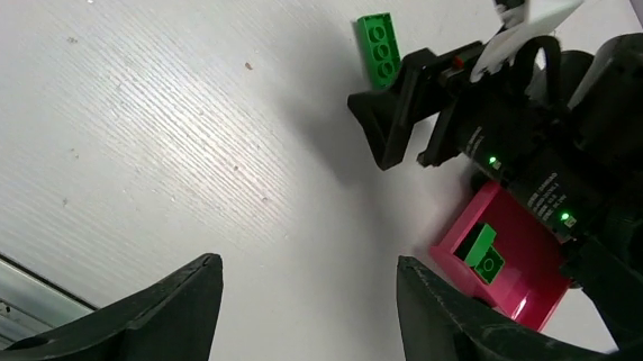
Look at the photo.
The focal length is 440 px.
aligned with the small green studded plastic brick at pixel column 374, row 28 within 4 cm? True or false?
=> false
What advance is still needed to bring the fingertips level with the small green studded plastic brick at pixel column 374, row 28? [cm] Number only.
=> 29.5
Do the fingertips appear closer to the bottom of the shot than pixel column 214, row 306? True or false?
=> false
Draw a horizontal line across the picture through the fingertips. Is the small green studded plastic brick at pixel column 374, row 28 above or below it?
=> above
